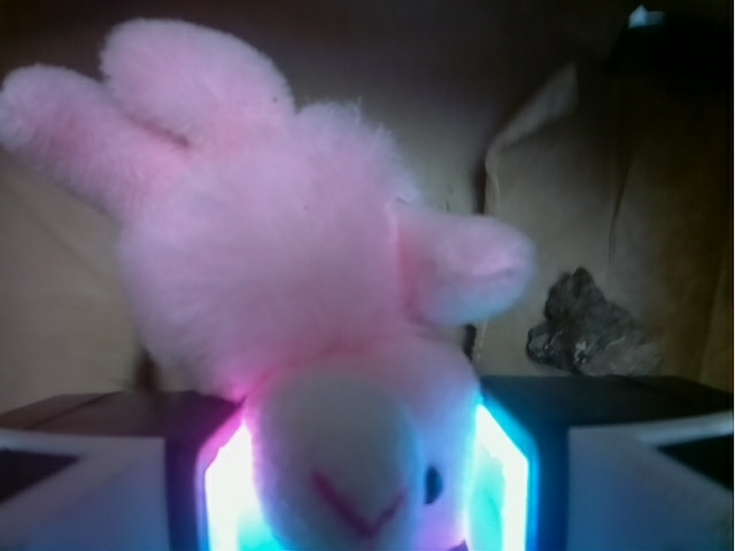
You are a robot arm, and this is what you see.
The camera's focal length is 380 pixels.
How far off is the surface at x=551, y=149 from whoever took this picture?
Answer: Looks like 11.7 centimeters.
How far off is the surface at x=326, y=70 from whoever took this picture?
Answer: Looks like 11.4 centimeters.
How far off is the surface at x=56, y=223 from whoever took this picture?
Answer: Looks like 10.8 centimeters.
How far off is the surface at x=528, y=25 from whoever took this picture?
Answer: Looks like 11.0 centimeters.
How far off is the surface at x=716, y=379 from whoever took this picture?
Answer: Looks like 10.3 centimeters.
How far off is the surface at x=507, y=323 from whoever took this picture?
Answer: Looks like 12.4 centimeters.
